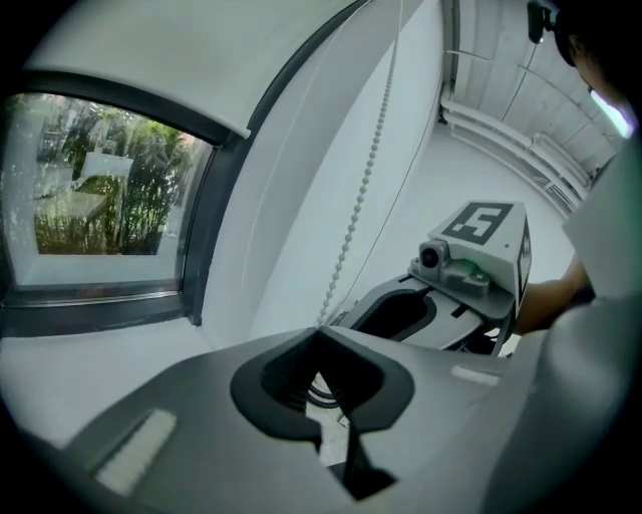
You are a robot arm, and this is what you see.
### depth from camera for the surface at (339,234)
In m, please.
0.412 m.

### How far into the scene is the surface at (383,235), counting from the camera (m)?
1.107 m.

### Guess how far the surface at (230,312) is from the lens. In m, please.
0.352 m.

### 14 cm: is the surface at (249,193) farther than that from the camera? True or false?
True.

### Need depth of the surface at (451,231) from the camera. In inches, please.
4.4 in.

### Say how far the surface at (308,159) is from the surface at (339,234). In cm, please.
22.5 cm.

